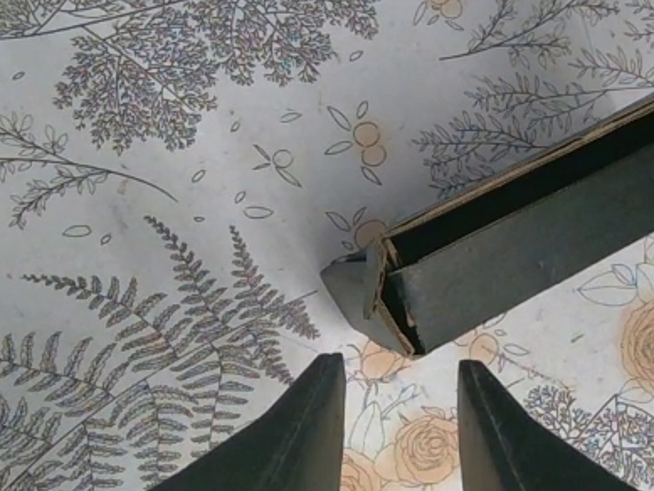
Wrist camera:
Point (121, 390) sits twenty-five centimetres from the camera.
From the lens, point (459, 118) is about twenty-seven centimetres away.
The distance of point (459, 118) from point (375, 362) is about ten centimetres.
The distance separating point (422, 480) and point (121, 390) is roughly eleven centimetres.
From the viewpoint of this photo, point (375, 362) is twenty-six centimetres away.
